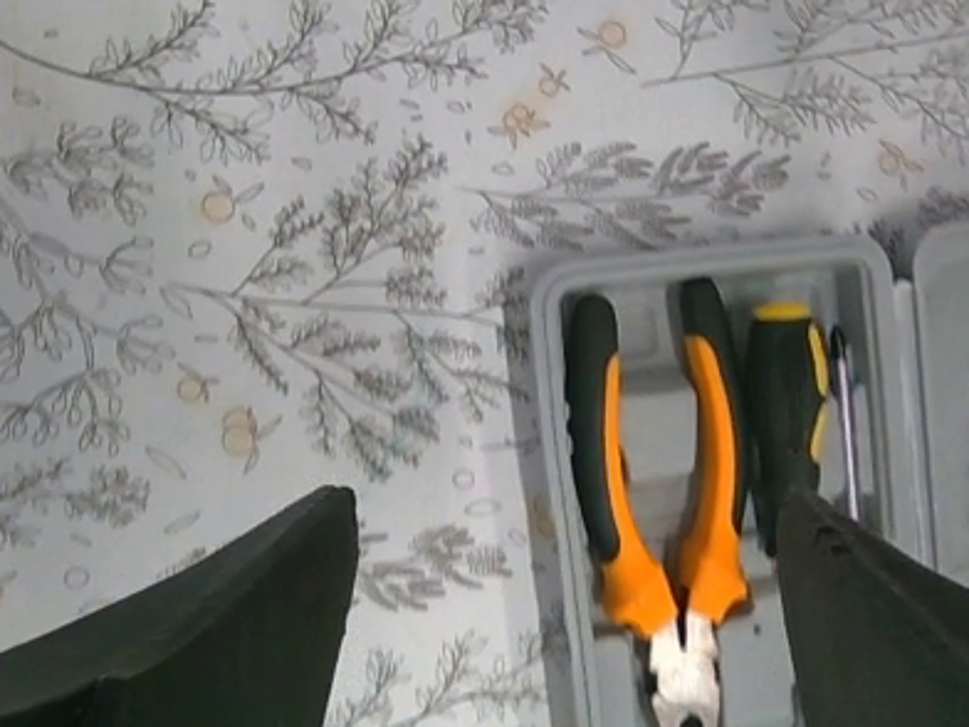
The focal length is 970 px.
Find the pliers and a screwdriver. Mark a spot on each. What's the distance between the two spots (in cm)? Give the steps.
Pliers: at (671, 616), depth ≈ 30.1 cm
Screwdriver: at (787, 357), depth ≈ 29.5 cm
Gap across the image ≈ 8.8 cm
Depth gap = 30.1 - 29.5 = 0.6 cm
Distance = √(gap across the image² + depth gap²) = √(8.8² + 0.6²) = 8.8 cm
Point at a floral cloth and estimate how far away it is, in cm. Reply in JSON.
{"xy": [216, 97], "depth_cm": 28.1}
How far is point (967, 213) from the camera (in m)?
0.35
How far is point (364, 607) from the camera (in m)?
0.30
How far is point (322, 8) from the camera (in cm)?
28.7
